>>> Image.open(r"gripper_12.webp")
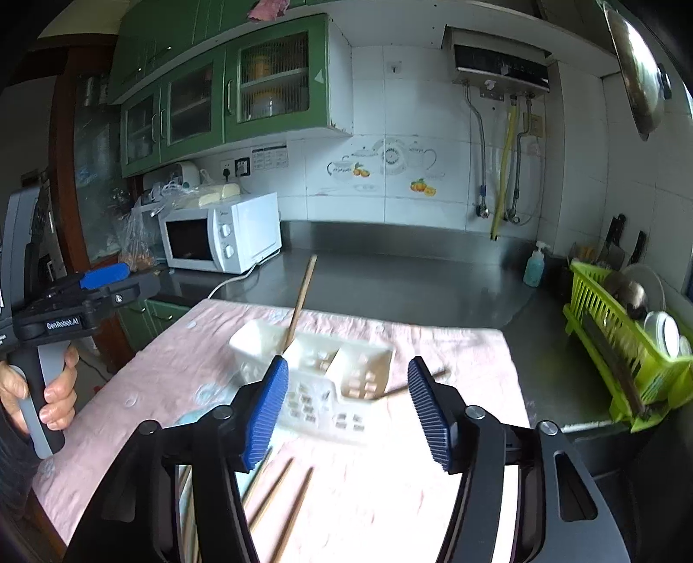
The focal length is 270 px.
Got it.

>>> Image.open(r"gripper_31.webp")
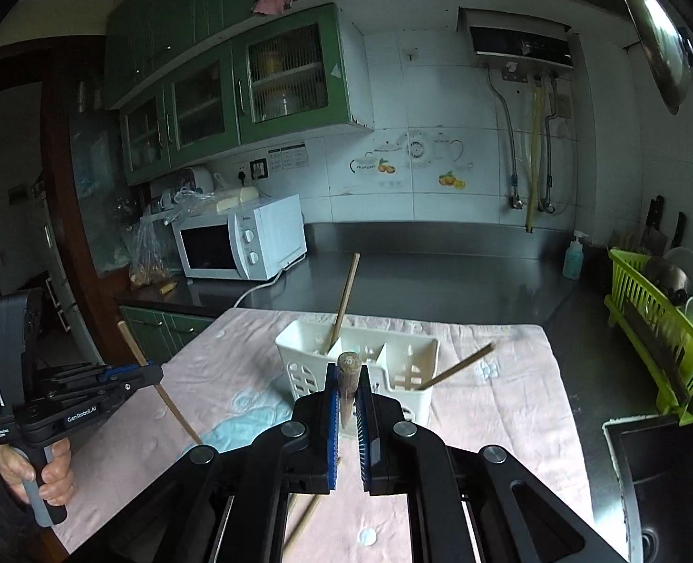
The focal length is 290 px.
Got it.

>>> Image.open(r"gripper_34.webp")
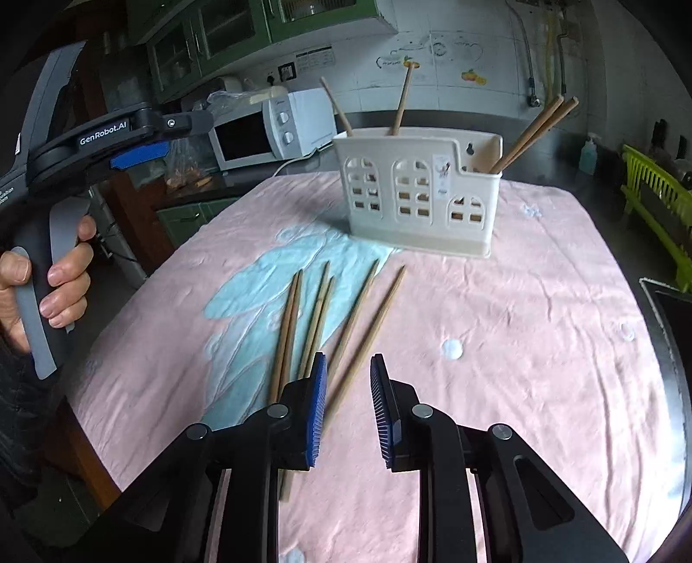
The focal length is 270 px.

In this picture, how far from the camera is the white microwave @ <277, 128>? 74.9 centimetres
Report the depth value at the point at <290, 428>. 7.2 centimetres
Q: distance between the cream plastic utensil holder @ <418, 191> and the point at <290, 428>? 27.1 centimetres
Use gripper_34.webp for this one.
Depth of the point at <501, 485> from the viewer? 4.5 centimetres
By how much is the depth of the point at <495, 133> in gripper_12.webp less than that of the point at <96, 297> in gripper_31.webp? 21.0 centimetres
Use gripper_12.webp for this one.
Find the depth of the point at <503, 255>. 94.3 centimetres
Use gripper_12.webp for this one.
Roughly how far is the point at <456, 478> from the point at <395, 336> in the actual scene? 32.3 centimetres
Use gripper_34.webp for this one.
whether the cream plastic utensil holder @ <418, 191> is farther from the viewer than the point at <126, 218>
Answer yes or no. No
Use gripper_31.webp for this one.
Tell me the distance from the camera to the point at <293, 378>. 36.6 centimetres
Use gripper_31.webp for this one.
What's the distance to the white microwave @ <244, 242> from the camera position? 90.5 centimetres
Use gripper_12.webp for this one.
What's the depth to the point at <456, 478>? 26.1 centimetres
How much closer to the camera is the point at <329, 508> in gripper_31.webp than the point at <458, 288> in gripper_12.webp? 51.2 centimetres
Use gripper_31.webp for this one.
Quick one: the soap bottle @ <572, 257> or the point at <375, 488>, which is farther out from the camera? The soap bottle @ <572, 257>
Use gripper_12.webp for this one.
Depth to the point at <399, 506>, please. 23.7 centimetres
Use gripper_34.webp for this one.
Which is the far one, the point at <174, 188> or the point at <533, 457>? The point at <174, 188>
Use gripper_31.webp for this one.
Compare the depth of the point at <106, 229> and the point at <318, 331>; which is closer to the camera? The point at <318, 331>
